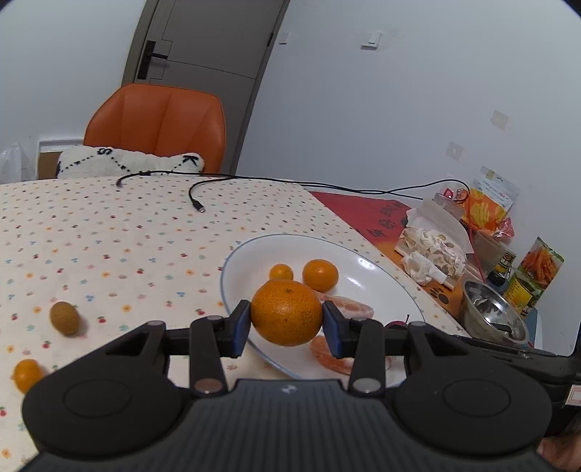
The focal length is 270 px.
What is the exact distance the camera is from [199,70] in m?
1.330

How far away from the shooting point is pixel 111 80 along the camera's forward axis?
1.064 metres

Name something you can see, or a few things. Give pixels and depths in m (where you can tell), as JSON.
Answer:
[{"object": "orange chair", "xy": [156, 123], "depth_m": 0.750}, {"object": "white plate", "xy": [378, 269], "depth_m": 0.316}, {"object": "brown fruit", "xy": [64, 318], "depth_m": 0.143}, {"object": "kumquat", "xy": [26, 374]}]

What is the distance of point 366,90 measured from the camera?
0.985 metres

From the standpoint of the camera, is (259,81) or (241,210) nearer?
(241,210)

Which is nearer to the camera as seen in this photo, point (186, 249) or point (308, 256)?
point (186, 249)

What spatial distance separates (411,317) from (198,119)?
2.640 ft

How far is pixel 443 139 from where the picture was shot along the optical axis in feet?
2.508

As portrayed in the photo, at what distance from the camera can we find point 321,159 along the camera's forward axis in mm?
1230

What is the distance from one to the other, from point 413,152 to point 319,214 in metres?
0.591

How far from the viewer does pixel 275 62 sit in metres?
1.450

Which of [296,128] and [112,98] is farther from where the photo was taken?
[296,128]

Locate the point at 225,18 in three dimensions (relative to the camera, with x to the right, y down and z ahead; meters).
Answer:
(-0.385, -1.359, 1.188)

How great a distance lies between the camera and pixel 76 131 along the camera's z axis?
1.099 m

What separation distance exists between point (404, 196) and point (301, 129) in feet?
2.239

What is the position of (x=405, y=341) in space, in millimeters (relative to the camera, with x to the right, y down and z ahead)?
(45, 39, 93)

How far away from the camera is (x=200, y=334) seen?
88mm

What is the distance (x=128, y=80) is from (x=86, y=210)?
53.33 inches
